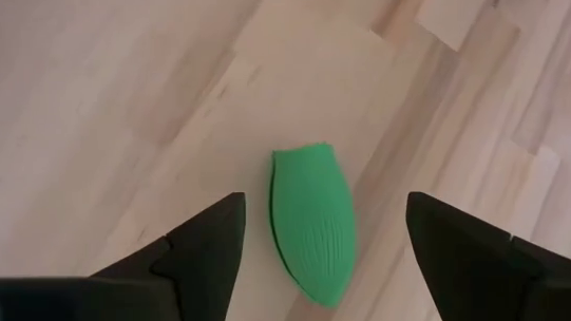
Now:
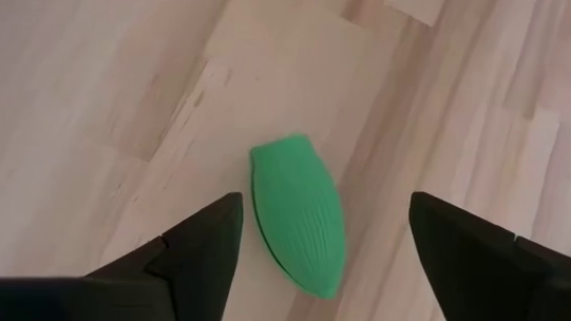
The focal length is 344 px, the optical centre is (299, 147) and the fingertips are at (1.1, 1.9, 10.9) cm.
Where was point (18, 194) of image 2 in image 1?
[24, 169]
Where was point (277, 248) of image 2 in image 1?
[287, 251]
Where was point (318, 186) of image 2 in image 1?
[338, 196]
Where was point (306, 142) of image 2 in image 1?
[330, 152]
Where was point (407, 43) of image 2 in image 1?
[431, 65]
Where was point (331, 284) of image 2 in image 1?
[335, 293]
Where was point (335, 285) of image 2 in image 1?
[338, 295]
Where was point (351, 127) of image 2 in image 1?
[369, 140]
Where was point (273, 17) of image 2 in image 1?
[305, 21]
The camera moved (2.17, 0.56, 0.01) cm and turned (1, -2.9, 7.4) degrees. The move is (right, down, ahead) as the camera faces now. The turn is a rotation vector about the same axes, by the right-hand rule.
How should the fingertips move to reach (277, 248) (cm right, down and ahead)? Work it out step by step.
Match in image 1: (287, 251)
Lens distortion: small
Corrected for the turn = (287, 251) rotated by (-1, 2.9, -7.4) degrees = (318, 257)
Disparity in x = 318 − 277 = 41 px
Pixels from centre = 318 − 299 = 19 px
Depth = (focal length × move right − pixels from centre × move ahead) ÷ disparity = (344 × 2.17 − 19 × 0.01) ÷ 41 = (746.48 − 0.19) ÷ 41 = 746.29 ÷ 41 = 18.2 cm
Right of the camera = (x − centre x) × depth ÷ focal length = (277 − 299) × 18.2 ÷ 344 = -1.2 cm
Down from the camera = (y − centre y) × depth ÷ focal length = (248 − 147) × 18.2 ÷ 344 = 5.3 cm
Offset = (right, down, depth) − fingertips = (-1.2, 5.3, 18.2) − (1.1, 1.9, 10.9) = (-2.3, 3.4, 7.3) cm
Would the fingertips close on that exact spot? no
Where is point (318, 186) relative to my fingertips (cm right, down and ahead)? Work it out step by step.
Match in image 1: (338, 196)
Lens distortion: small
Corrected for the turn = (338, 196) rotated by (-1, 2.9, -7.4) degrees = (362, 196)
Disparity in x = 362 − 318 = 44 px
Pixels from centre = 362 − 299 = 63 px
Depth = (focal length × move right − pixels from centre × move ahead) ÷ disparity = (344 × 2.17 − 63 × 0.01) ÷ 44 = (746.48 − 0.63) ÷ 44 = 745.85 ÷ 44 = 17.0 cm
Right of the camera = (x − centre x) × depth ÷ focal length = (318 − 299) × 17.0 ÷ 344 = 0.9 cm
Down from the camera = (y − centre y) × depth ÷ focal length = (186 − 147) × 17.0 ÷ 344 = 1.9 cm
Offset = (right, down, depth) − fingertips = (0.9, 1.9, 17.0) − (1.1, 1.9, 10.9) = (-0.2, 0.0, 6.1) cm
Would the fingertips close on that exact spot? no
